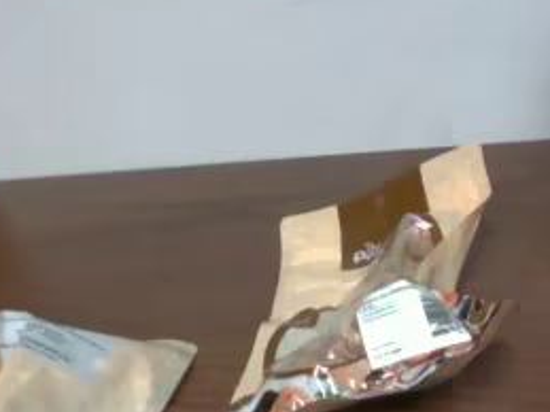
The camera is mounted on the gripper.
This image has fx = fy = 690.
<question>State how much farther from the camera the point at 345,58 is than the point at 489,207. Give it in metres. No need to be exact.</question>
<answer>Around 0.10 metres</answer>
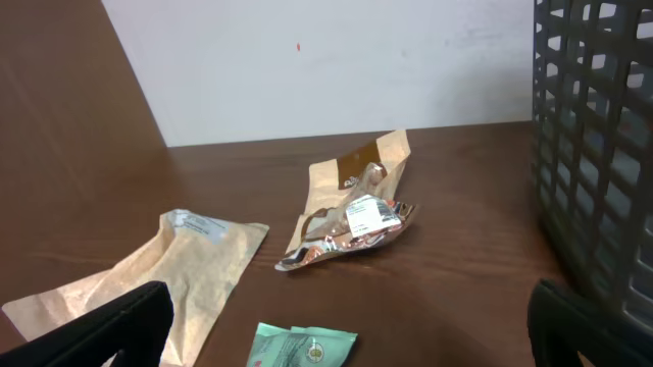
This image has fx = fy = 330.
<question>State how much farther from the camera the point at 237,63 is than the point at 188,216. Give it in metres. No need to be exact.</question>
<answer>Around 0.24 metres</answer>
